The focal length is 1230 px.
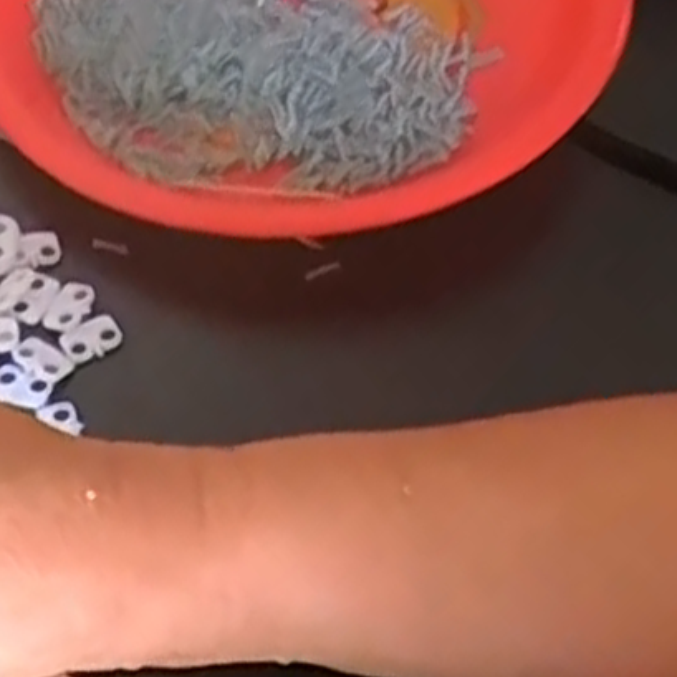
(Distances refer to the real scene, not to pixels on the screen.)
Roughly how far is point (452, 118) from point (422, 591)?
0.666ft

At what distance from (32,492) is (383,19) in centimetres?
27.1

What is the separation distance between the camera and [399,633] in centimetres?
26.5

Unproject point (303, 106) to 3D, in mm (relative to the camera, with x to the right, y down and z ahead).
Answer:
(-12, -79, 420)

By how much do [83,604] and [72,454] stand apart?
30mm

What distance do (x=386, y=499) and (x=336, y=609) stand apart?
2.5 centimetres

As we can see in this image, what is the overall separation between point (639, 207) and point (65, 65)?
208 millimetres

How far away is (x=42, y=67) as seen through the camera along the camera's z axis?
0.436 m

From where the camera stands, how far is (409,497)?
26.0cm

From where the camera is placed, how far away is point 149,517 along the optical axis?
0.782 feet

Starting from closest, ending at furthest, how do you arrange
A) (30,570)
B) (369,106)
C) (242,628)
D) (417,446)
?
(30,570) → (242,628) → (417,446) → (369,106)

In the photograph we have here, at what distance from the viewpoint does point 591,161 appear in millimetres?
442

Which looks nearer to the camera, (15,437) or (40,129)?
(15,437)

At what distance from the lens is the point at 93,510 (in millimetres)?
233

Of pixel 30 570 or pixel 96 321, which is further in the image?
pixel 96 321

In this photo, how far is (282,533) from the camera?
0.816 feet

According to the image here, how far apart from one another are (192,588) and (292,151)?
20.6cm

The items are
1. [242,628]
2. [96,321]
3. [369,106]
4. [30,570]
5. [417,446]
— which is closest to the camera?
[30,570]

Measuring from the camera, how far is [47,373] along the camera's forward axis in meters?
0.367

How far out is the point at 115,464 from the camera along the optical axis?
0.803ft

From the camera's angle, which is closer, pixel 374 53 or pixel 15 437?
pixel 15 437

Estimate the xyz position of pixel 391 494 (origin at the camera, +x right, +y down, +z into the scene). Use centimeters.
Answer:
(1.1, 3.3, 25.9)

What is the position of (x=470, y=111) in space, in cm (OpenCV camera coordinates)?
(4.4, -7.7, 42.3)
